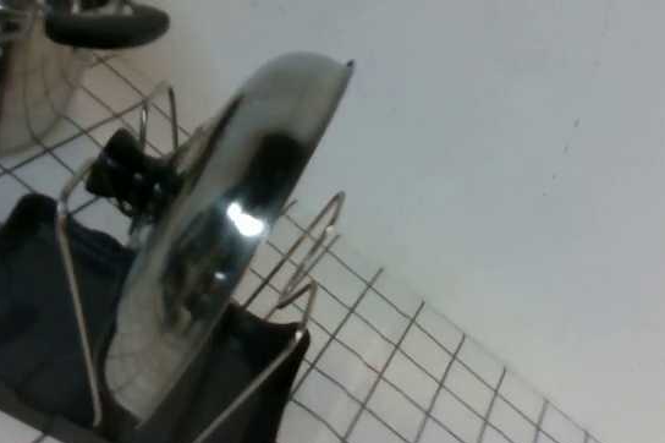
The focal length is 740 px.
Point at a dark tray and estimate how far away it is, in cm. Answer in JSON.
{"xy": [31, 376], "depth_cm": 42.9}
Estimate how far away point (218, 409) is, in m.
0.482
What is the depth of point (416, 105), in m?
0.578
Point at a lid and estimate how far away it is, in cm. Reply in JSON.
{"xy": [246, 164], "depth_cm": 31.0}
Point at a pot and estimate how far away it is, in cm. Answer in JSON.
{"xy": [33, 43], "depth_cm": 44.4}
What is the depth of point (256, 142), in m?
0.312
